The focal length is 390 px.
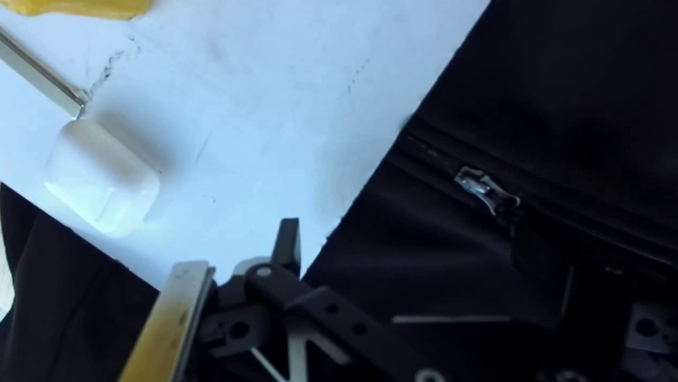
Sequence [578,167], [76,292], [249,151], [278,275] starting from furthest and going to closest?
[76,292] > [249,151] > [578,167] > [278,275]

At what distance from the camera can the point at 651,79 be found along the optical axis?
0.142 metres

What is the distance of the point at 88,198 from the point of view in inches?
7.10

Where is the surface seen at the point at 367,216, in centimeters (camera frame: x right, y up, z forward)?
(1.3, -1.2, 18.1)

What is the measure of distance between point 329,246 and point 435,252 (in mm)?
50

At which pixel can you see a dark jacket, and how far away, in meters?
(424,223), 0.178 meters

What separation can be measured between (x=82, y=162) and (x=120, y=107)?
31mm

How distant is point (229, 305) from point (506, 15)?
13.7 cm

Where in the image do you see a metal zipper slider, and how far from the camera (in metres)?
(481,188), 0.167 metres

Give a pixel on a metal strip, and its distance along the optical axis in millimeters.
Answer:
(38, 72), 189 millimeters

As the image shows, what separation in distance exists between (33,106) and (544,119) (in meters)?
0.238

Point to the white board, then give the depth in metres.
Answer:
[274,115], 0.171 metres

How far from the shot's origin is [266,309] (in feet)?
0.351

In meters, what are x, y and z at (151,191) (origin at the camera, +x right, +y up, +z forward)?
(-0.089, 0.000, 0.187)

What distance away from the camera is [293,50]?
0.526 ft

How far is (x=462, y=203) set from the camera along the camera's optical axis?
17.2 centimetres

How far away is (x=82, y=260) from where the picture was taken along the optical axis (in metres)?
0.216

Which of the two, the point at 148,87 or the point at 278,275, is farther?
the point at 148,87

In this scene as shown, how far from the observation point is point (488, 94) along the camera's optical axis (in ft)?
0.506

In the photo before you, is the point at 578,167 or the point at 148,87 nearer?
the point at 578,167

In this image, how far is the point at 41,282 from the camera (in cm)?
20.9
